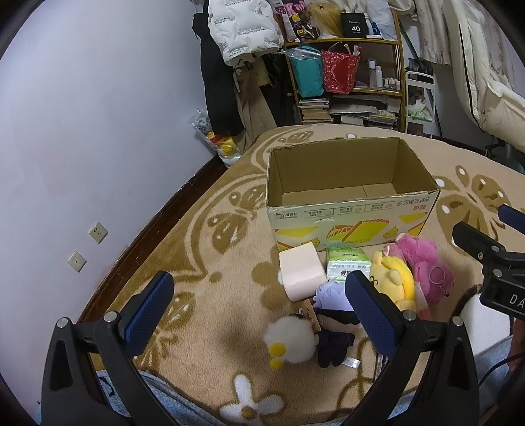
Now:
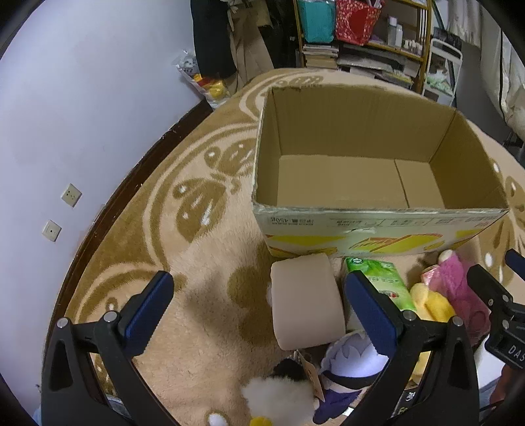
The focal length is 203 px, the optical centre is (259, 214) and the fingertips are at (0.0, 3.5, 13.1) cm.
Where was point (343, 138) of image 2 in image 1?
[322, 177]
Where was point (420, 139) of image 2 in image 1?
[378, 166]
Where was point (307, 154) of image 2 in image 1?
[300, 190]
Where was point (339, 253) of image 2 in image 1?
[321, 245]
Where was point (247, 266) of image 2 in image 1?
[264, 262]
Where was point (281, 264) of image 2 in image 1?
[285, 251]
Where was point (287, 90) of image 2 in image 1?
[283, 150]
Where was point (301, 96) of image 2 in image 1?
[292, 153]
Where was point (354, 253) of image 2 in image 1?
[332, 244]
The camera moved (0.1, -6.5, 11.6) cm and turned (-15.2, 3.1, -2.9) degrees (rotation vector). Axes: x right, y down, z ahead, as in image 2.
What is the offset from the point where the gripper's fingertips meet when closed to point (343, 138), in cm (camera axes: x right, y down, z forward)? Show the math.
Same point in image 1: (322, 177)
Lens distortion: too large to triangulate
Estimated depth ≈ 22.3 cm
Right of the camera ≈ 10.3 cm
Down from the camera ≈ -9.3 cm
From the fingertips = (right, down, depth) - fingertips = (10.3, -9.3, 22.3) - (0.0, 3.5, 13.1) = (10.3, -12.8, 9.2) cm
Would the fingertips close on that exact spot? no
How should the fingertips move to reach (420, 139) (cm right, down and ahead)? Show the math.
Same point in image 1: (378, 166)
Lens distortion: too large to triangulate
Estimated depth ≈ 19.4 cm
Right of the camera ≈ 21.6 cm
Down from the camera ≈ -10.0 cm
From the fingertips = (right, down, depth) - fingertips = (21.6, -10.0, 19.4) - (0.0, 3.5, 13.1) = (21.6, -13.5, 6.3) cm
Would the fingertips close on that exact spot? no
